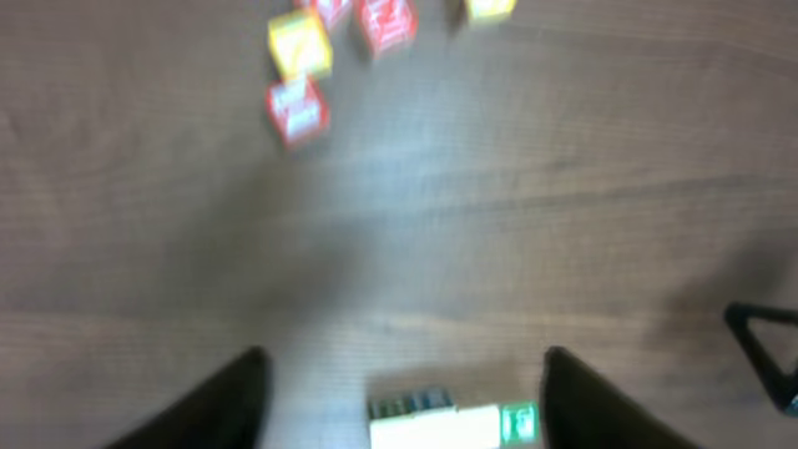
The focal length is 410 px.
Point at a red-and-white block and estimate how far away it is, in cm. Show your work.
Pixel: (297, 110)
Opposite edges: (273, 121), (322, 96)
Size in the image = √((322 − 273)² + (121 − 96)²) = 55 px
Physical size ≈ 3.2 cm
Distance = focal length × physical size ÷ size in the image = 410 × 3.2 ÷ 55 = 23.9 cm
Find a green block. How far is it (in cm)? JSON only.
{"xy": [519, 413], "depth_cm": 28.9}
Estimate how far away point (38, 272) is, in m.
0.25
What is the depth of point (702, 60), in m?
0.32
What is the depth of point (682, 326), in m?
0.34
